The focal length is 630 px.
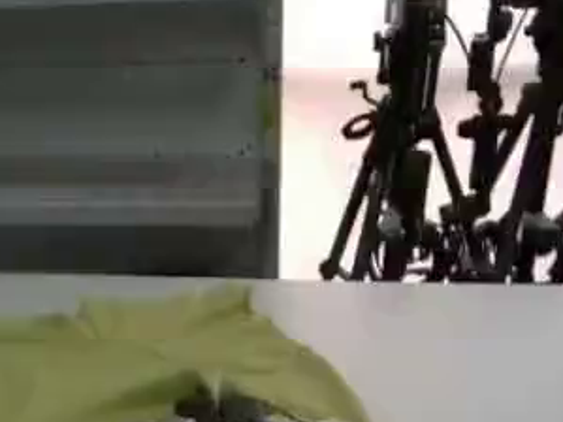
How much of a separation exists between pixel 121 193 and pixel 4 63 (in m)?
0.486

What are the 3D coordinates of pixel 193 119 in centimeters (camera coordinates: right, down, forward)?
(-20.0, -20.1, 139.6)

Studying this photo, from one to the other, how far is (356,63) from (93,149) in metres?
0.636

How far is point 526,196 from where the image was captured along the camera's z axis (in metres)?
1.209

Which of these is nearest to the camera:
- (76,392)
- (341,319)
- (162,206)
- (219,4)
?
(76,392)

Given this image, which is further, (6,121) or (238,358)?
(6,121)

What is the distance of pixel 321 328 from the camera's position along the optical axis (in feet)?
1.631

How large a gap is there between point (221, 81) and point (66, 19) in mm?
358

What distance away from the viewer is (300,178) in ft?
4.878

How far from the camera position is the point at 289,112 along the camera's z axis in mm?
1433

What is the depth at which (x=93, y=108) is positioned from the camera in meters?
1.387

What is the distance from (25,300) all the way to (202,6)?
0.953 m

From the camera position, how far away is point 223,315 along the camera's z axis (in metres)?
0.512

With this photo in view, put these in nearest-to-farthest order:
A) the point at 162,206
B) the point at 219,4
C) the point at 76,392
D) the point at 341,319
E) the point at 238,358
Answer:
1. the point at 76,392
2. the point at 238,358
3. the point at 341,319
4. the point at 162,206
5. the point at 219,4

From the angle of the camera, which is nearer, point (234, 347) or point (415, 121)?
point (234, 347)

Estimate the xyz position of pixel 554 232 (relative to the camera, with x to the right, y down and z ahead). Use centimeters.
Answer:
(51.4, 4.5, 125.8)

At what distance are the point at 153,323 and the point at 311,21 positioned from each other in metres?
1.093

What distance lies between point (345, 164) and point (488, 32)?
45.1 cm

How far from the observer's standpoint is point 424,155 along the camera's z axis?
42.25 inches

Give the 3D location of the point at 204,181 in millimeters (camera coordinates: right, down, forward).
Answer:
(-152, -55, 1211)

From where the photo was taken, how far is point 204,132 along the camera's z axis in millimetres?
1403

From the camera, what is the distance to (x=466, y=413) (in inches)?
15.36
